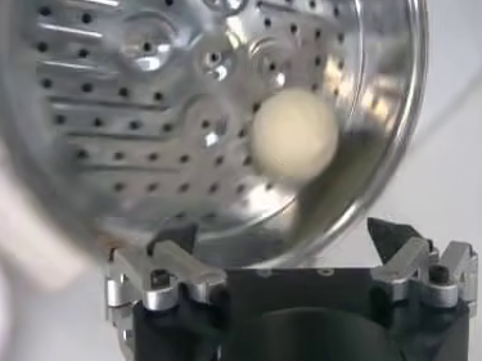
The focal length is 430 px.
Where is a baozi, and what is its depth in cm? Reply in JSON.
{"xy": [294, 131], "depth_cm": 31.5}
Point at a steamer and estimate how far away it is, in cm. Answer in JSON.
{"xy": [108, 5], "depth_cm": 28.6}
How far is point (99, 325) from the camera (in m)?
0.46
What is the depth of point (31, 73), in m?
0.27
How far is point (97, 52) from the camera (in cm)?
28.7
